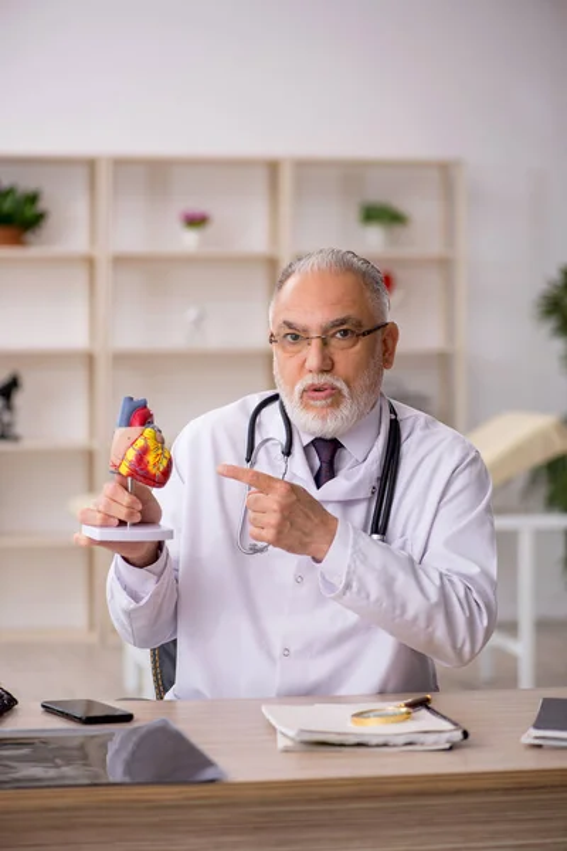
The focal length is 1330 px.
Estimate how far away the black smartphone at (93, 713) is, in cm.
175.9
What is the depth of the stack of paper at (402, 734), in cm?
160.6
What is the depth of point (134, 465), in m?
1.90
